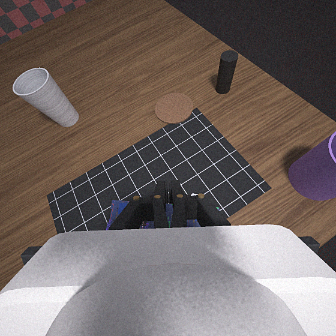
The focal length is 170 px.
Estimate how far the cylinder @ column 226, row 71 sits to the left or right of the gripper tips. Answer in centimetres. Right 12 cm
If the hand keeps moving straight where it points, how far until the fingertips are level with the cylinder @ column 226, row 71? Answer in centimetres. ~24 cm
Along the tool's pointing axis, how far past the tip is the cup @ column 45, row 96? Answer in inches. ~8 in
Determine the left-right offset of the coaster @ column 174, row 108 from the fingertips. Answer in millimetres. Right 18 mm
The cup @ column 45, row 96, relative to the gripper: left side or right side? Left
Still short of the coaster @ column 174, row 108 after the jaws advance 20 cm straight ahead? Yes
